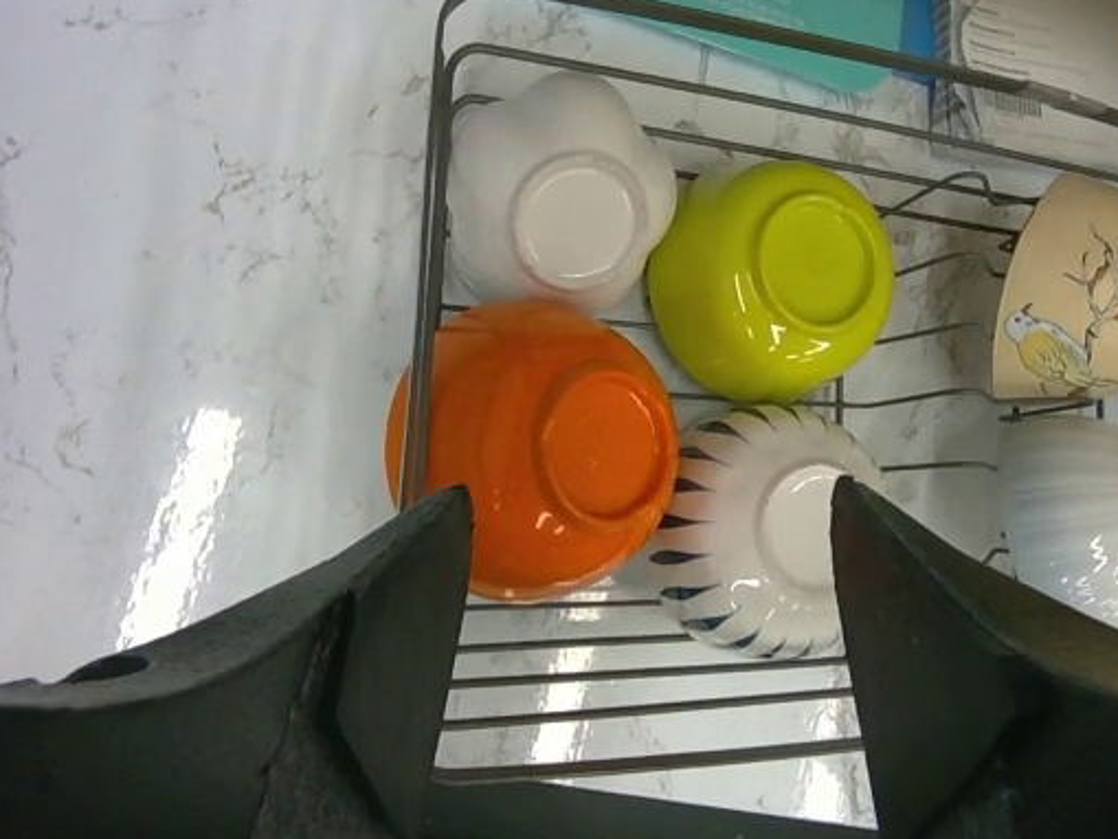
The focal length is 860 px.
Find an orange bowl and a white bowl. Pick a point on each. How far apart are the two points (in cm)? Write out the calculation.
Orange bowl: at (550, 411), depth ≈ 27.4 cm
White bowl: at (741, 554), depth ≈ 32.2 cm
Offset across the image ≈ 8.5 cm
Depth offset = 32.2 − 27.4 = 4.8 cm
Total distance = √(offset across the image² + depth offset²) = √(8.5² + 4.8²) = 9.8 cm
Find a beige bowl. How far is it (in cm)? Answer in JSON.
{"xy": [1101, 291], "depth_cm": 36.5}
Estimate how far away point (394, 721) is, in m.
0.10
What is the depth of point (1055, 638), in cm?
8.1
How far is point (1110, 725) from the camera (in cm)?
5.6
